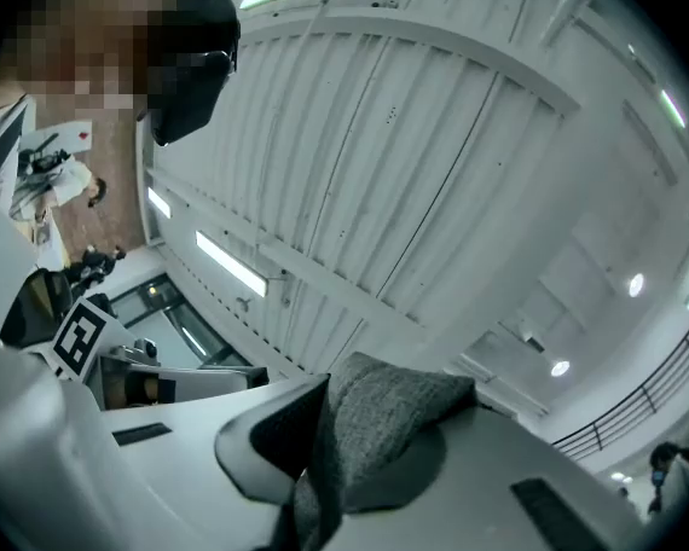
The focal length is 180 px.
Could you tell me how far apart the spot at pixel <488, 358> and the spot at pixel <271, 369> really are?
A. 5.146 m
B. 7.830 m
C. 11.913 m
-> A. 5.146 m
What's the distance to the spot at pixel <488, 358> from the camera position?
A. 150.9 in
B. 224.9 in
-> A. 150.9 in
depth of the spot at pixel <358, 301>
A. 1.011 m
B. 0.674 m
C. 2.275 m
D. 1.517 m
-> D. 1.517 m
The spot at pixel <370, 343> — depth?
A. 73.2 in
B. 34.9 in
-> A. 73.2 in
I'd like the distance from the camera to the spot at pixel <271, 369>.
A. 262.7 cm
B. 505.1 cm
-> A. 262.7 cm
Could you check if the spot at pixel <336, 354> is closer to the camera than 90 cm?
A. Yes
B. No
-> B. No
